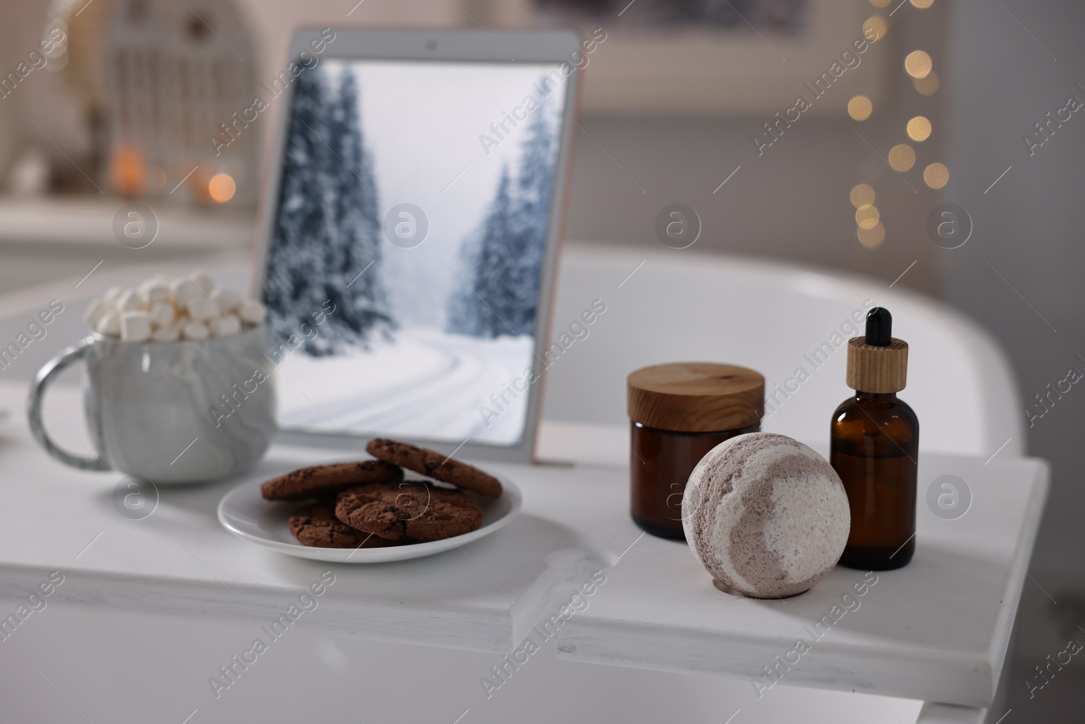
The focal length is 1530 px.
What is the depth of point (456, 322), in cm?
85.0
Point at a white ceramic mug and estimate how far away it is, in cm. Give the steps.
Location: (168, 406)
Endpoints: (27, 406), (274, 404)
Size in the image = √((274 - 27)² + (406 - 404)²) = 247 px
Actual size ≈ 12.2 cm
Depth = focal length · actual size / size in the image = 1530 · 12.2 / 247 = 75.6 cm
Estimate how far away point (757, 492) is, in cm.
61.5
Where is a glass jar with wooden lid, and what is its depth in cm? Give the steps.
Location: (683, 430)
Endpoints: (633, 519), (719, 365)
Size in the image = √((719 - 633)² + (519 - 365)²) = 176 px
Actual size ≈ 7.9 cm
Depth = focal length · actual size / size in the image = 1530 · 7.9 / 176 = 68.7 cm
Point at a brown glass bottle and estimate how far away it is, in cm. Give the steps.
Location: (877, 450)
Endpoints: (875, 307), (879, 570)
Size in the image = √((879 - 875)² + (570 - 307)²) = 263 px
Actual size ≈ 11.2 cm
Depth = focal length · actual size / size in the image = 1530 · 11.2 / 263 = 65.2 cm
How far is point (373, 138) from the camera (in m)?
0.89
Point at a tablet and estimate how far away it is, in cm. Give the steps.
Location: (416, 233)
Endpoints: (396, 435), (435, 32)
Size in the image = √((435 - 396)² + (435 - 32)²) = 405 px
Actual size ≈ 23.0 cm
Depth = focal length · actual size / size in the image = 1530 · 23.0 / 405 = 86.9 cm
